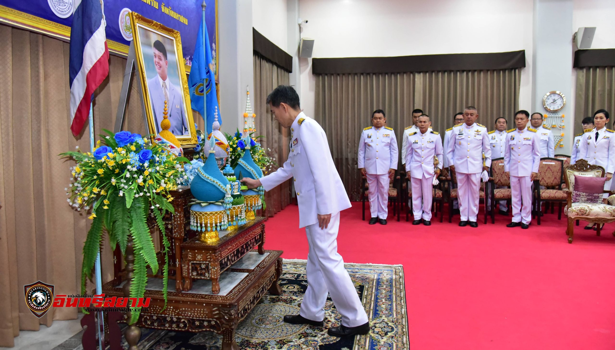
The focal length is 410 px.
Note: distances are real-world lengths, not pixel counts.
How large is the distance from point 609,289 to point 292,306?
2510 mm

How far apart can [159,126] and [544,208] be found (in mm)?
6352

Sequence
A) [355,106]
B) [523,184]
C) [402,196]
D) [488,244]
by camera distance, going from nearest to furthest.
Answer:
[488,244] < [523,184] < [402,196] < [355,106]

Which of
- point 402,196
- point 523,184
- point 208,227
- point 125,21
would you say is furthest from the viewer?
point 402,196

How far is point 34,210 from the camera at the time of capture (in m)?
2.55

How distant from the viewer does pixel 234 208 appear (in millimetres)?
2535

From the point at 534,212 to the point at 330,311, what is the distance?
15.9 feet

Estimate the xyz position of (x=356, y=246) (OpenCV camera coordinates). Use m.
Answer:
(0.56, 0.81, 4.66)

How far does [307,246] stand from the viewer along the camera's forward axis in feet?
14.9

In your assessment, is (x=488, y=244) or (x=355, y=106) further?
(x=355, y=106)

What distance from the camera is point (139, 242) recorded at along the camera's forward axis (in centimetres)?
197

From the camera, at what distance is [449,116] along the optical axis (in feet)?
25.6

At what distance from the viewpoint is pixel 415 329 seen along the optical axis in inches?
103

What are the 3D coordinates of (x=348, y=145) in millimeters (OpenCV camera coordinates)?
(812, -582, 8117)

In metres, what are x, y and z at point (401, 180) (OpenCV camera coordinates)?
(1.47, 0.09, 6.48)

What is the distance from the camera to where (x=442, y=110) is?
782 centimetres

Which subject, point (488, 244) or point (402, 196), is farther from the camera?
point (402, 196)

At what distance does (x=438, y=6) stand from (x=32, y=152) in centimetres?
730

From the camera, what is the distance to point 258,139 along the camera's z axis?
568 centimetres

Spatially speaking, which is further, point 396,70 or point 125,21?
point 396,70

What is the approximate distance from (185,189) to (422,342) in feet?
5.42

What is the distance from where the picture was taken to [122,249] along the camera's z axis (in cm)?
199

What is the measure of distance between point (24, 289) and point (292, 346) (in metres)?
1.65
